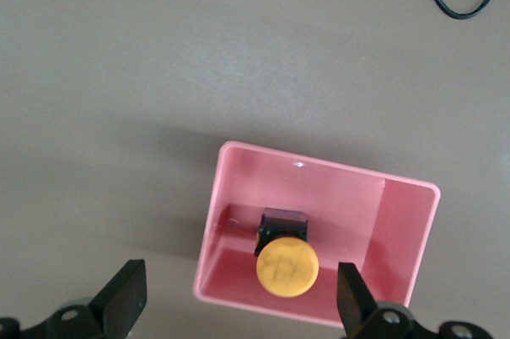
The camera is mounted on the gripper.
From the wrist camera view, how far is the yellow button seen at 286,268 from the fingertips (cm)?
Answer: From the fingertips, the distance to the yellow button seen at 286,268 comes to 4.5 centimetres.
left or right for the pink tray seen at 398,235
Answer: In the photo, the pink tray seen at 398,235 is found to the right of the gripper.
How far does the hand need to go straight ahead to be even with the pink tray seen at 398,235 (cm)?
Answer: Projected onto the approach axis, the distance from the fingertips to the pink tray seen at 398,235 comes to 7.7 centimetres.
